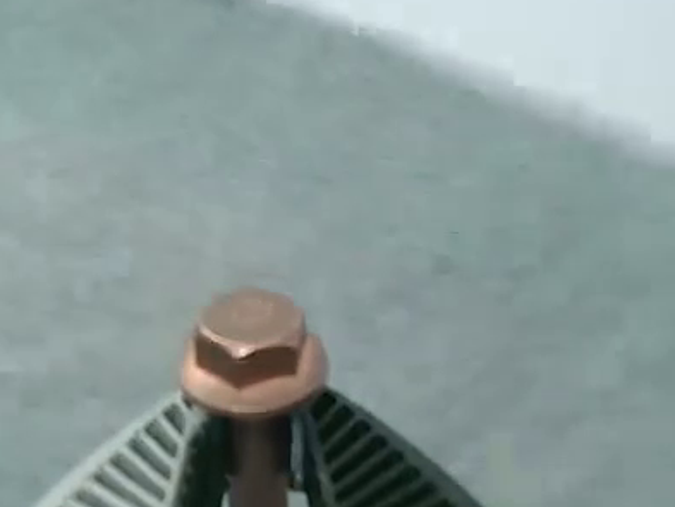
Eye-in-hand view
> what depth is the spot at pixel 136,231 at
0.309 m
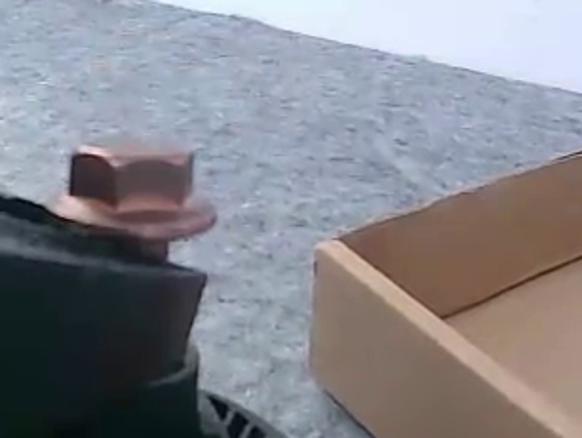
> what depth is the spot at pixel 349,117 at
0.382 m
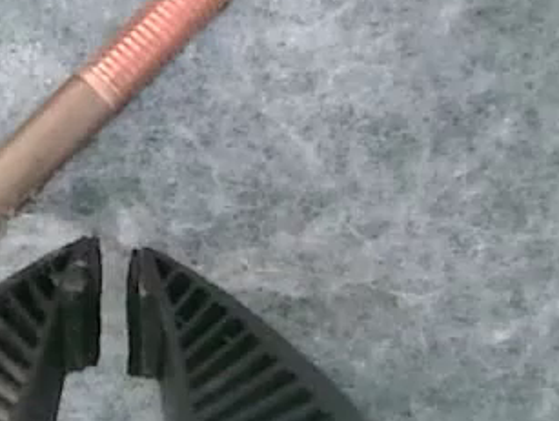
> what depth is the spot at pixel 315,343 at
0.139 m
